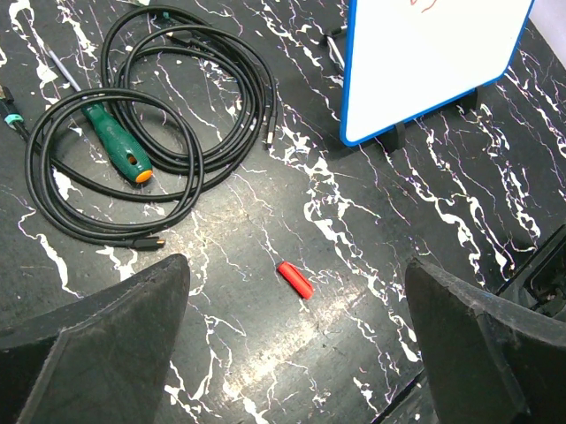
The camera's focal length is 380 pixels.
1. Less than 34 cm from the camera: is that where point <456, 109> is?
No
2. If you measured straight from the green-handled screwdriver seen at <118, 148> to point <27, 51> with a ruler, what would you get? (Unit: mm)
About 134 mm apart.
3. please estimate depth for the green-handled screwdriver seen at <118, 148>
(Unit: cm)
Depth: 34.0 cm.
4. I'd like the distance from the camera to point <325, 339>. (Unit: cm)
About 37.2 cm from the camera.
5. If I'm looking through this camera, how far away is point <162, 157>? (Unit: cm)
About 36.6 cm.
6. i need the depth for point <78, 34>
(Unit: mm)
Estimated at 381 mm.
